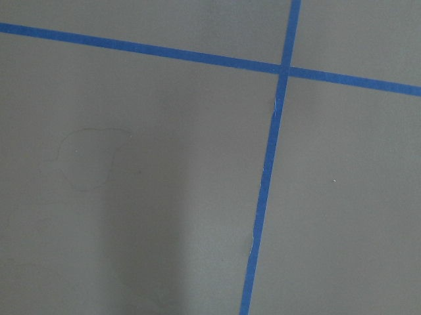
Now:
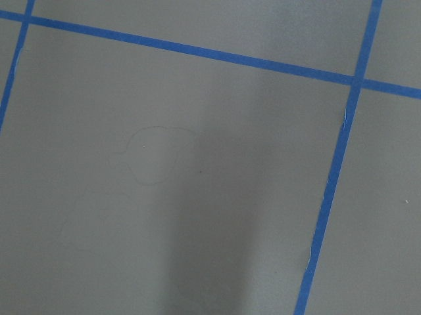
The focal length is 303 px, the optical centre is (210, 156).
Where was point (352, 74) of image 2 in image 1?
[279, 63]
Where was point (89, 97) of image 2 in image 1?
[7, 102]
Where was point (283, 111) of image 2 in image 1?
[216, 104]
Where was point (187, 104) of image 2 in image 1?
[117, 102]
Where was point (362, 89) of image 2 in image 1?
[289, 77]
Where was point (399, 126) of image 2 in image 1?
[324, 111]
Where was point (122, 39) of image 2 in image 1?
[37, 35]
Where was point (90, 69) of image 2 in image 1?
[4, 71]
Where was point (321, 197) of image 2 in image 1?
[259, 185]
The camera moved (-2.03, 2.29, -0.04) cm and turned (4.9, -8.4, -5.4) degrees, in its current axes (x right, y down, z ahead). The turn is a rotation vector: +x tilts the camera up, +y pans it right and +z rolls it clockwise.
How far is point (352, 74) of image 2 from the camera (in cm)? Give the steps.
In image 1: (279, 63)
Lens distortion: small
With the camera's turn undone = (279, 63) rotated by (-4.9, 8.4, 5.4) degrees = (333, 96)
Disparity in y = 96 - 74 = 22 px
Pixels from centre = 96 - 156 = -60 px
Depth = (focal length * move down - pixels from centre * move ahead) / disparity = (303 * 2.29 - (-60) * (-0.04)) / 22 = (693.87 - 2.4) / 22 = 691.47 / 22 = 31.4 cm
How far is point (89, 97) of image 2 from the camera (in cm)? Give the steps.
In image 1: (7, 102)
Lens distortion: small
With the camera's turn undone = (7, 102) rotated by (-4.9, 8.4, 5.4) degrees = (72, 116)
Disparity in y = 116 - 97 = 19 px
Pixels from centre = 116 - 156 = -40 px
Depth = (focal length * move down - pixels from centre * move ahead) / disparity = (303 * 2.29 - (-40) * (-0.04)) / 19 = (693.87 - 1.6) / 19 = 692.27 / 19 = 36.4 cm
